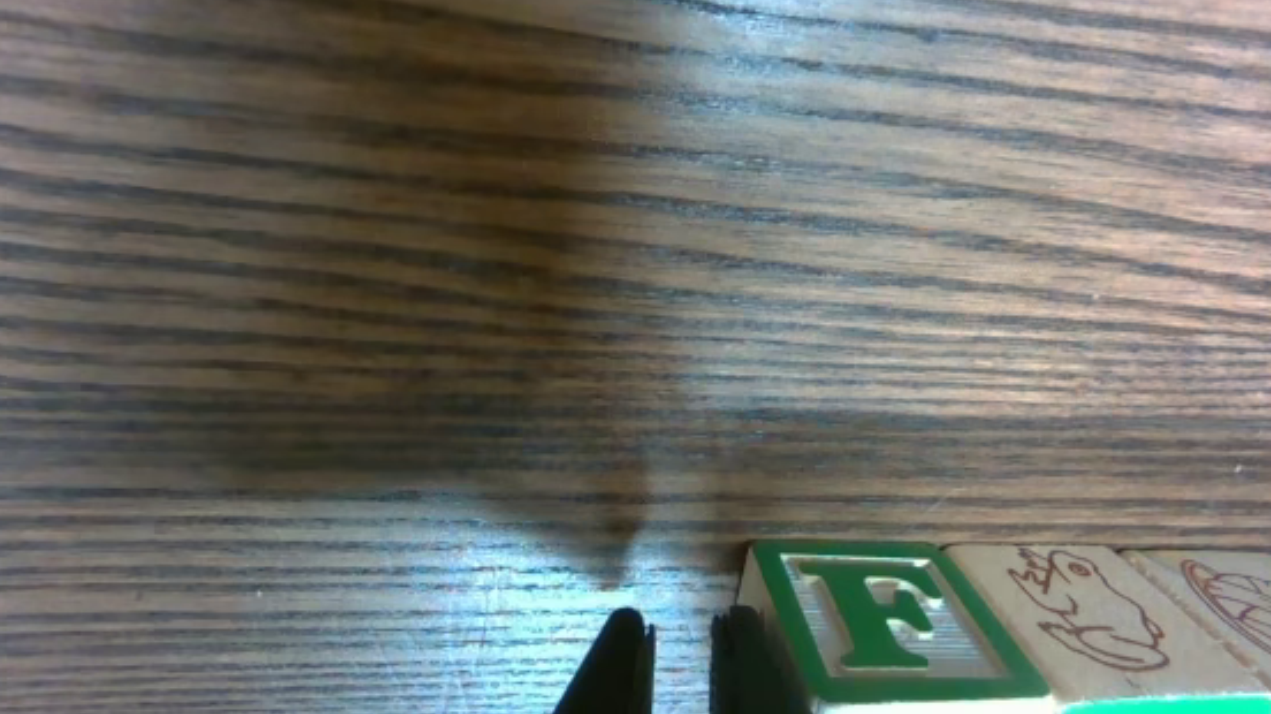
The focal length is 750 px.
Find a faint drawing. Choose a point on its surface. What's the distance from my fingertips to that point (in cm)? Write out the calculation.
Where the fingertips would meet: pixel (665, 648), depth ≈ 9.5 cm
Faint drawing: pixel (1108, 627), depth ≈ 9.8 cm
Ahead = object depth - fingertip depth = 9.8 - 9.5 = 0.3 cm
Right of the fingertips ≈ 5.8 cm
Down from the fingertips ≈ -0.2 cm
Straight-line distance = √(ahead² + right² + down²) = √(0.3² + 5.8² + (-0.2)²) = 5.8 cm
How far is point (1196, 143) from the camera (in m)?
0.091
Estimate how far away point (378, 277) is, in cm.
8.4
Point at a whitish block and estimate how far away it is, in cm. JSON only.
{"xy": [929, 692], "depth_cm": 8.4}
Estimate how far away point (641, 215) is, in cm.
8.5
